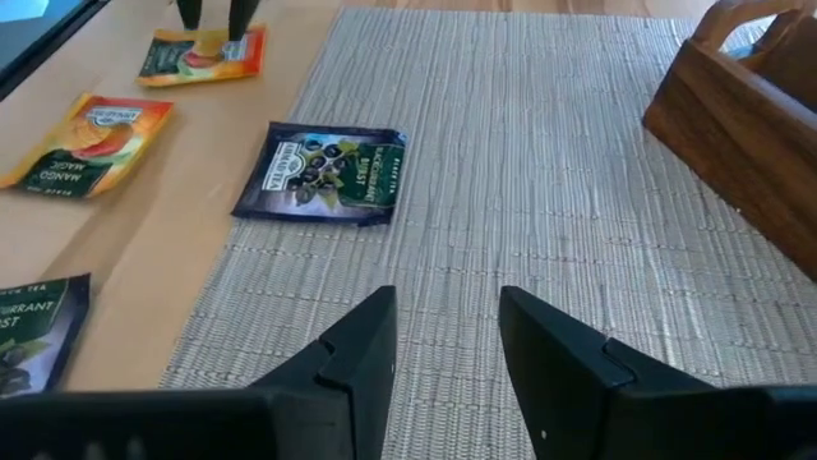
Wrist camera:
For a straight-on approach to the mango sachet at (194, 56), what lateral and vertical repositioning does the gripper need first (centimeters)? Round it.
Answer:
16 cm to the left, 7 cm up.
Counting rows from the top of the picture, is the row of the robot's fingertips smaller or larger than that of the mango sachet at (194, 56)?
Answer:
Larger.
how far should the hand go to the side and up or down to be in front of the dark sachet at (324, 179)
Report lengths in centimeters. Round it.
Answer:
6 cm to the left, 1 cm up.
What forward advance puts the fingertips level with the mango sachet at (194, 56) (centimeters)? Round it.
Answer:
20 cm.
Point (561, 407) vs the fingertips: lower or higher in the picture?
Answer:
Lower.
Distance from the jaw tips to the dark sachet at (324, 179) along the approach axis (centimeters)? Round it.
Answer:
11 cm.
